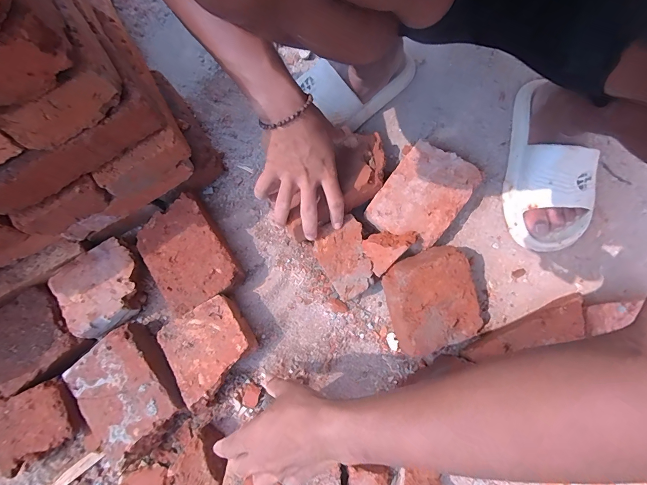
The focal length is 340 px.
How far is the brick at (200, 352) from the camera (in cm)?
46.2
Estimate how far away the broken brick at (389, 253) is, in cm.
44.6
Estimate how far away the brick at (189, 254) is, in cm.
48.8
